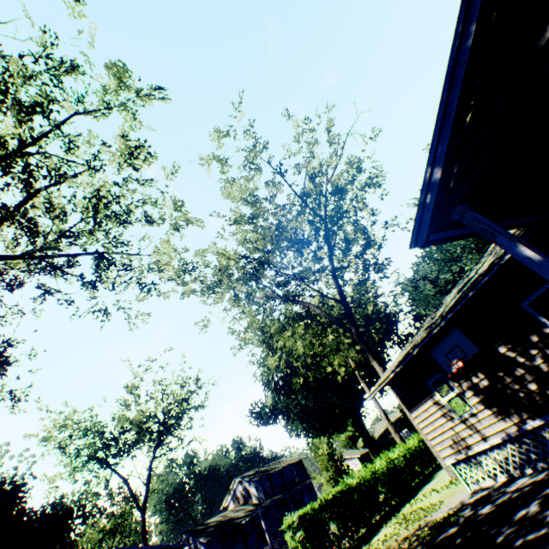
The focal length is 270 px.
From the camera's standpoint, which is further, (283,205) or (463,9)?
(283,205)

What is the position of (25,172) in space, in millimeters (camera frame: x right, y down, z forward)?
(-8823, -3599, 9719)

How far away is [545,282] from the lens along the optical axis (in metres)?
7.48

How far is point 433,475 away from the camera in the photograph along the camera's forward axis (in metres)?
18.3

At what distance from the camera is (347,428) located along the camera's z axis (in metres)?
62.2

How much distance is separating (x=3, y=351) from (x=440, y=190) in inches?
621

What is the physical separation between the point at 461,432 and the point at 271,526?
41132mm

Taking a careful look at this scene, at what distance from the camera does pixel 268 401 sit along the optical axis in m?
46.8

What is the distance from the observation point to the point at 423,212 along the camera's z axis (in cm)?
441

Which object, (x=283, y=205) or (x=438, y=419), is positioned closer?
(x=438, y=419)

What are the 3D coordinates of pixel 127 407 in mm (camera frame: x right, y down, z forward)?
(-22526, 20293, 42031)

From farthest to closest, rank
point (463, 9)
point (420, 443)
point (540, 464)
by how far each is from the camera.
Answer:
point (420, 443)
point (540, 464)
point (463, 9)

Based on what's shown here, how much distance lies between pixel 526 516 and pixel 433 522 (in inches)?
176

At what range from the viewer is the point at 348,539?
13.5 metres

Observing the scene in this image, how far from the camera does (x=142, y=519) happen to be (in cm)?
3738

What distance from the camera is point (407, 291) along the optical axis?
5478 cm

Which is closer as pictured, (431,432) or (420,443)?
(431,432)

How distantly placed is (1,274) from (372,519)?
74.6 ft

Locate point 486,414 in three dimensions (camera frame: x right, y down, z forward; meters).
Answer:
(7.33, 4.84, 9.48)

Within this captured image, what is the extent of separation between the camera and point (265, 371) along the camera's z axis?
44.3m

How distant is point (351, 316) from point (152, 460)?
4118cm

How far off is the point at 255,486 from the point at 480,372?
45.3 m

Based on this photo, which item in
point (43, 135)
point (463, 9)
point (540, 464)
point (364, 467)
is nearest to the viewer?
point (463, 9)
